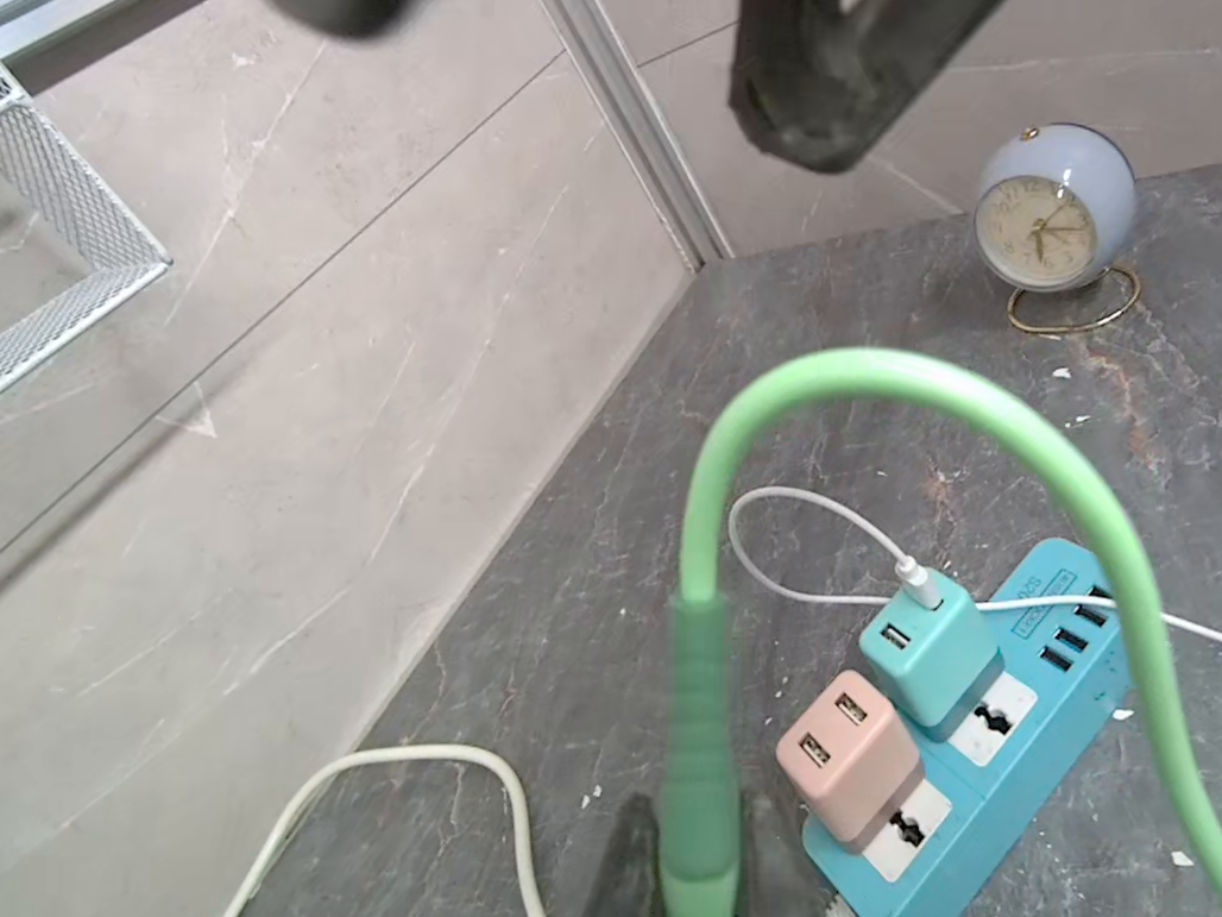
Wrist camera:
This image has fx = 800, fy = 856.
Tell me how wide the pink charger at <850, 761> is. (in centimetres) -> 4.1 cm
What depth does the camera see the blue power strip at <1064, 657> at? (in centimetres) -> It's roughly 30.6 cm from the lens.
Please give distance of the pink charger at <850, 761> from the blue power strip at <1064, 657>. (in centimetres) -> My estimate is 9.9 cm.
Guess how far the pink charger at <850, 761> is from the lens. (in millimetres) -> 268 mm from the camera.
